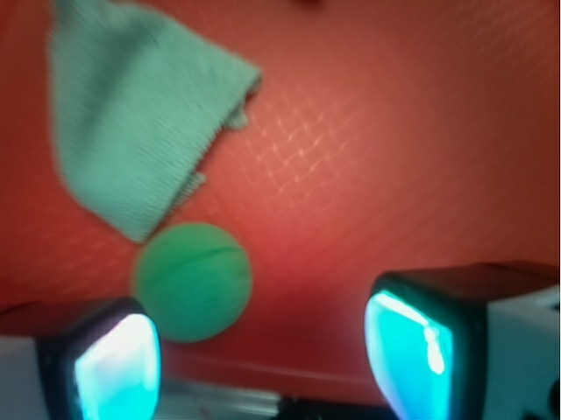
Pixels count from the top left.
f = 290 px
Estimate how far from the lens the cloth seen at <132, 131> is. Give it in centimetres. 11
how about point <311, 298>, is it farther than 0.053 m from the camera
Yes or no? Yes
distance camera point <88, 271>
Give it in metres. 0.12
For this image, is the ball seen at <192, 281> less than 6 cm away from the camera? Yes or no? No
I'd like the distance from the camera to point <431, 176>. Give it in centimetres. 13
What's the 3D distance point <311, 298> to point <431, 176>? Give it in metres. 0.08
